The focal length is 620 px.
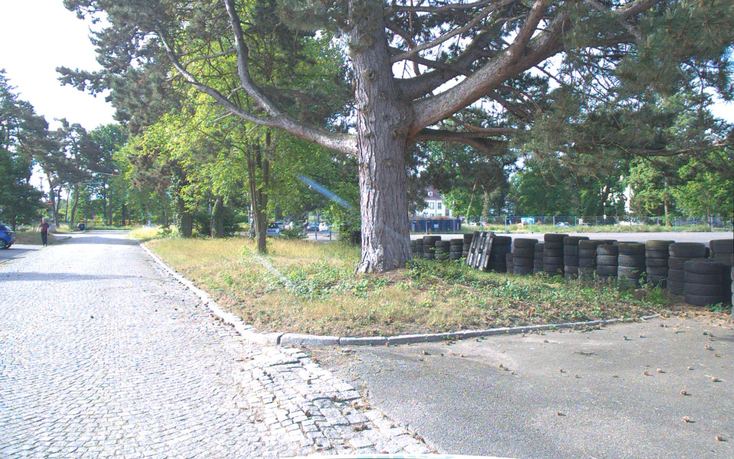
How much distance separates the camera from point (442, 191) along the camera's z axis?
19842 mm

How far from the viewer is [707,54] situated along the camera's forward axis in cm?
496

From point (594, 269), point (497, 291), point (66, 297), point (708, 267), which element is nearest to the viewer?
point (497, 291)

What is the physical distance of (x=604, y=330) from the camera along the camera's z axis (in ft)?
27.6

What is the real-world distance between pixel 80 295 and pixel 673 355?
11128 mm

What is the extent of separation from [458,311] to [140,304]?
21.2 feet

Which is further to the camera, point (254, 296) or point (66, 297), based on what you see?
point (66, 297)

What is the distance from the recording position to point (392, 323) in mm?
8270

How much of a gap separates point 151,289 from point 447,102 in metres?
8.11

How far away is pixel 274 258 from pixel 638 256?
10.7 meters

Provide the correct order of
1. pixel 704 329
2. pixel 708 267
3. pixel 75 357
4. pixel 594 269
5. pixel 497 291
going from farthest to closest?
pixel 594 269, pixel 708 267, pixel 497 291, pixel 704 329, pixel 75 357

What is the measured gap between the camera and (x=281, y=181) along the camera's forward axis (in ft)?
85.7

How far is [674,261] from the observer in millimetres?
12507

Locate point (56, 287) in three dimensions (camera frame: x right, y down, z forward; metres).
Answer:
(-7.64, 1.41, 14.87)

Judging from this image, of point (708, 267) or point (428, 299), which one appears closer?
point (428, 299)

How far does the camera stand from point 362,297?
9438 mm

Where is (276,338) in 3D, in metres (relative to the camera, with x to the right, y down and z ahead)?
(-1.23, 1.38, 7.90)

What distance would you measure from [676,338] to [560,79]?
346cm

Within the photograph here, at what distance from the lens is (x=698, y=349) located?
7.16m

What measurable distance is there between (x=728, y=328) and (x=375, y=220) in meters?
5.96

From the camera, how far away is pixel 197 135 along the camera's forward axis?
20.9 metres

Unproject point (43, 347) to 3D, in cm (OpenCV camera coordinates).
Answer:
(-403, 142, 755)
